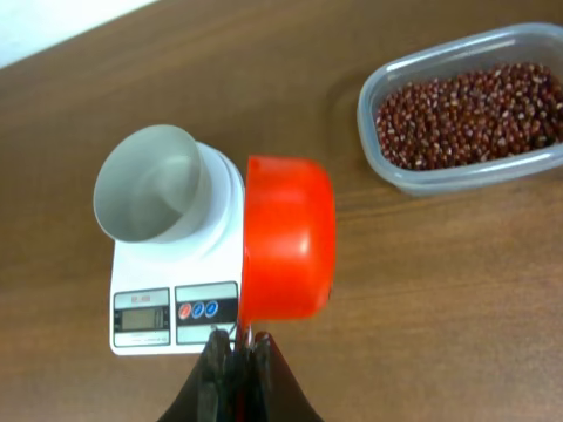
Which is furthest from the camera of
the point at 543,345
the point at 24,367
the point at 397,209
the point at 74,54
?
the point at 74,54

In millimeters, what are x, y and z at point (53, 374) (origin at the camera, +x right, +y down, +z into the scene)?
(-254, 182, 400)

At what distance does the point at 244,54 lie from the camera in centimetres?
48.2

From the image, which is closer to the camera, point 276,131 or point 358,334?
point 358,334

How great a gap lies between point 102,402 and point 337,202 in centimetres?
31.4

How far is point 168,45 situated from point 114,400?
459mm

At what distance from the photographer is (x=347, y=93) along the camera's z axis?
16.50 inches

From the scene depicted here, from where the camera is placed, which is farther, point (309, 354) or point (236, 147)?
point (236, 147)

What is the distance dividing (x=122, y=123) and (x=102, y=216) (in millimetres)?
201

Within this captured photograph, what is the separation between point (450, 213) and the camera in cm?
34.6

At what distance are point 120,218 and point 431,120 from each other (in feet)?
0.978

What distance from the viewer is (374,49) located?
429 millimetres

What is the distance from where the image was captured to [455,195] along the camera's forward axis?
1.150 ft

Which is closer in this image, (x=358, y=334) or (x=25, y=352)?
(x=358, y=334)

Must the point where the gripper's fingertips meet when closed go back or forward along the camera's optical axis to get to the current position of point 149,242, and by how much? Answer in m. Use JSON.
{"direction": "forward", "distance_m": 0.229}

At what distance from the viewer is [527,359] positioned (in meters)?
0.296

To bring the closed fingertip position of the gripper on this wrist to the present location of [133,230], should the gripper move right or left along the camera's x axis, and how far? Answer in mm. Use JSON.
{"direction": "left", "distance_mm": 137}

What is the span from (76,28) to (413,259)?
2.047ft

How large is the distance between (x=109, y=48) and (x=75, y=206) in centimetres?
26.5

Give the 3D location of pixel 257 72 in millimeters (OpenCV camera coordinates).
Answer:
(-30, -171, 465)

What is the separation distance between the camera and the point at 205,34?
1.690ft

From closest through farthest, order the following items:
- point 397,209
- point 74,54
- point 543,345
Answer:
1. point 543,345
2. point 397,209
3. point 74,54

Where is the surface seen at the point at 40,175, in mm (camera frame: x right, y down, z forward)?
(-346, -52, 515)

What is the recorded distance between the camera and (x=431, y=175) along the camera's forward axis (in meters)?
0.283

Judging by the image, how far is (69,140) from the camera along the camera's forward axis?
0.523 m

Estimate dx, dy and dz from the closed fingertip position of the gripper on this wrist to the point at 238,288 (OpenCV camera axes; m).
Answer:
(-0.032, 0.038, 0.258)

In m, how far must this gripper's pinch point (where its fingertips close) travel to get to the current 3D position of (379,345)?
0.260
